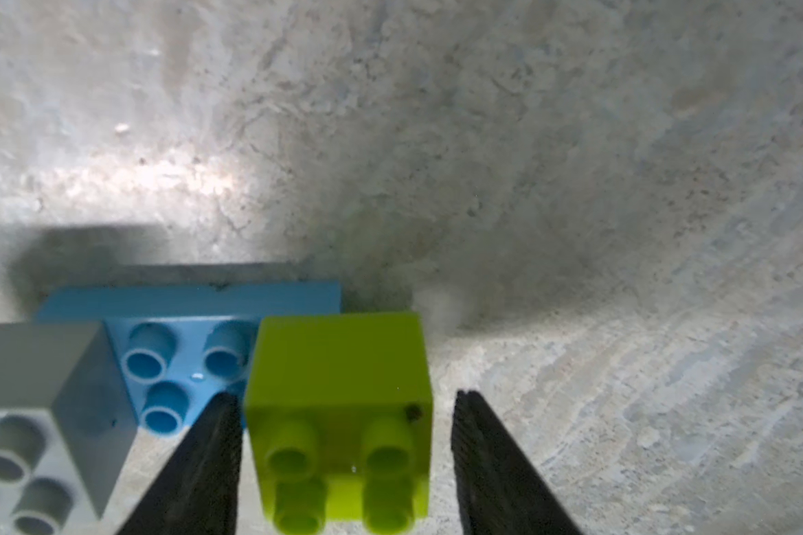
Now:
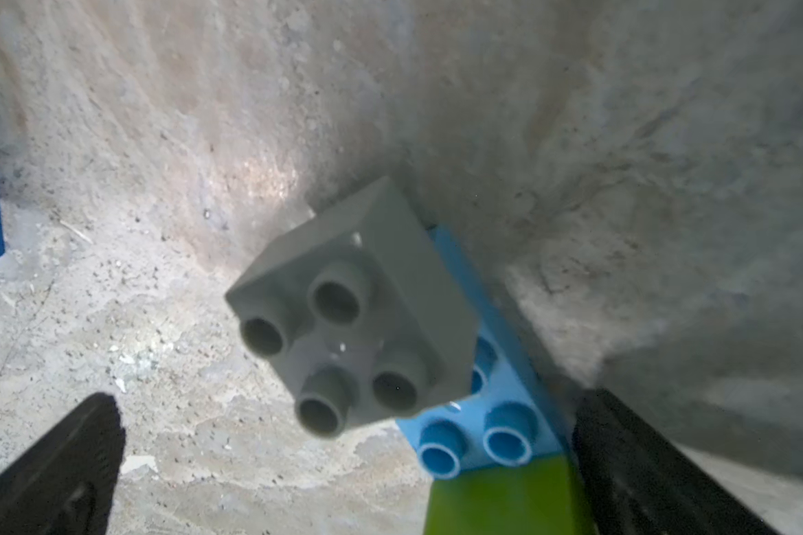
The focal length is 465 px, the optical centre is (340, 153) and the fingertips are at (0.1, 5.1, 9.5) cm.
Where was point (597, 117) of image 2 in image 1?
[221, 55]
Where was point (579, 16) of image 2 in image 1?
out of view
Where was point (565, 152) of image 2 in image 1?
[205, 95]
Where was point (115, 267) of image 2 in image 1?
out of view
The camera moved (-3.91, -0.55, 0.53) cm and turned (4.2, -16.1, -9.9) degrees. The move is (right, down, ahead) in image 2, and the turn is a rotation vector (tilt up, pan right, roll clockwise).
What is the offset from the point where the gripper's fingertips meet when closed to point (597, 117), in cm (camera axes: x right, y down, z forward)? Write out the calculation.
Match in image 1: (221, 55)
Lens distortion: small
Without the rotation = (221, 55) rotated by (-4.2, 16.1, 9.9) degrees = (369, 85)
Shift in x = 369 - 597 = -228 px
Pixels from centre = 369 - 340 = 29 px
Depth = (focal length · move right - pixels from centre · move ahead) / shift = (465 · (-3.91) - 29 · 0.53) / (-228) = (-1818.15 - 15.37) / (-228) = -1833.52 / (-228) = 8.0 cm
Right of the camera = (x - centre x) · depth / focal length = (597 - 340) · 8.0 / 465 = 4.4 cm
Down from the camera = (y - centre y) · depth / focal length = (117 - 153) · 8.0 / 465 = -0.6 cm
Offset = (right, down, depth) - fingertips = (4.4, -0.6, 8.0) - (0.1, 5.1, 9.5) = (4.3, -5.7, -1.5) cm
If I closed now, would that point be between the fingertips? no
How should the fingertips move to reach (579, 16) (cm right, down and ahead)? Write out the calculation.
Match in image 1: out of view, so can't triangulate
Depth by eye ≈ 7.6 cm
Right of the camera = (x - centre x) · depth / focal length = (579 - 340) · 7.6 / 465 = 3.9 cm
Down from the camera = (y - centre y) · depth / focal length = (16 - 153) · 7.6 / 465 = -2.2 cm
Offset = (right, down, depth) - fingertips = (3.9, -2.2, 7.6) - (0.1, 5.1, 9.5) = (3.8, -7.3, -1.9) cm
If I closed now, would that point be between the fingertips? no
